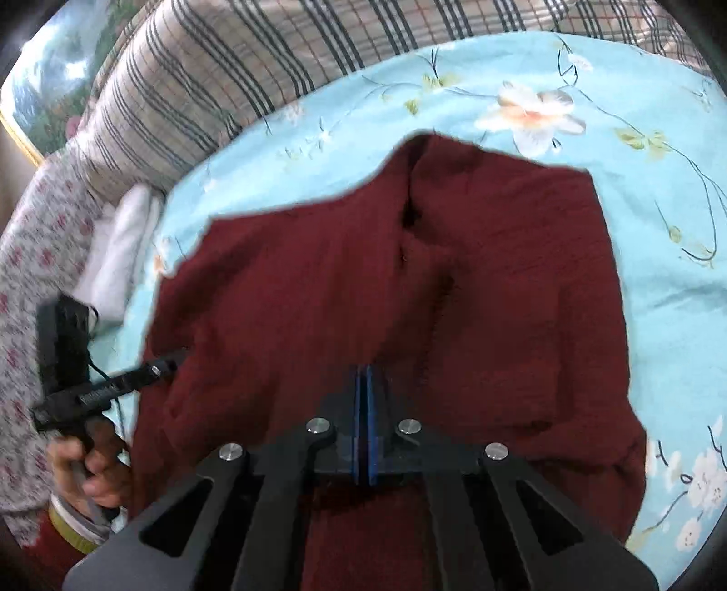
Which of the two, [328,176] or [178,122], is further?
[178,122]

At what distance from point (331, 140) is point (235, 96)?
20.9 cm

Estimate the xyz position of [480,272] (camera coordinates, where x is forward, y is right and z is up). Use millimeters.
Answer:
(143, 66, 16)

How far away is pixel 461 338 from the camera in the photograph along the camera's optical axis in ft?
0.441

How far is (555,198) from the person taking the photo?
124 millimetres

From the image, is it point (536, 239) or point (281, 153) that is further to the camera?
point (281, 153)

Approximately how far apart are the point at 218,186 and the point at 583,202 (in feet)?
1.486

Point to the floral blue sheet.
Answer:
(659, 150)

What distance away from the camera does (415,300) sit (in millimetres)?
149

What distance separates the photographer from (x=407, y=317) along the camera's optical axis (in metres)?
0.148

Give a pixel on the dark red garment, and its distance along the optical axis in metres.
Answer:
(500, 282), 0.135 metres

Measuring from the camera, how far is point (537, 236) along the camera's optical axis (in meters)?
0.125

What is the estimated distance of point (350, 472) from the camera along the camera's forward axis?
64mm

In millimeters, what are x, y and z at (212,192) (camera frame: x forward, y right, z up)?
(376, -234, 174)

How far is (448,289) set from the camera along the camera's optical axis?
0.494ft

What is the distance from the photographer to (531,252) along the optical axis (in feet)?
0.420

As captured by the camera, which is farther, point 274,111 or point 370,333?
point 274,111

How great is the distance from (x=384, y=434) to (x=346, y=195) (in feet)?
0.665

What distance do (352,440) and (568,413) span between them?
9.8cm
